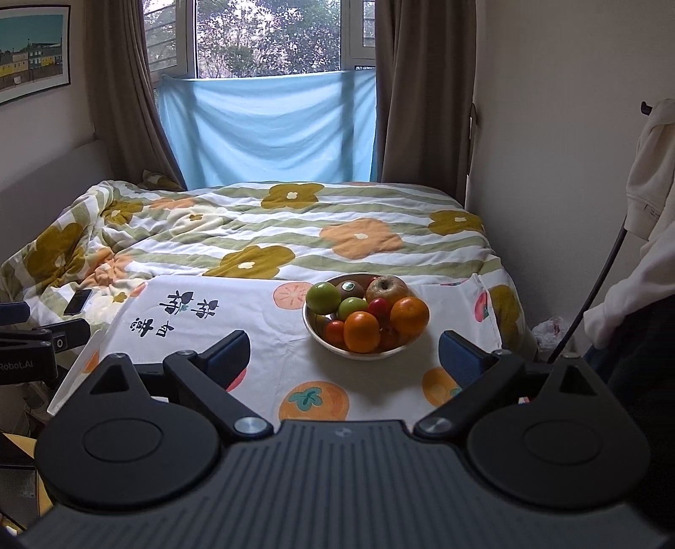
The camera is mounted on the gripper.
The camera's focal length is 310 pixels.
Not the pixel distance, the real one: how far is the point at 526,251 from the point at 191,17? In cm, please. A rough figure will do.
209 cm
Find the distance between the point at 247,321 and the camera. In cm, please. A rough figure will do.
52 cm
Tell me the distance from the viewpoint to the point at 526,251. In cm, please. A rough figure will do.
105 cm
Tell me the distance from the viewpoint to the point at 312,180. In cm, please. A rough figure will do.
182 cm
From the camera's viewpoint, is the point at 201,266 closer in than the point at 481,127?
yes
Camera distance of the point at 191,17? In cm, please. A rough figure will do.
125 cm
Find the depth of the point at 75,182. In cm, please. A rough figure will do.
117 cm
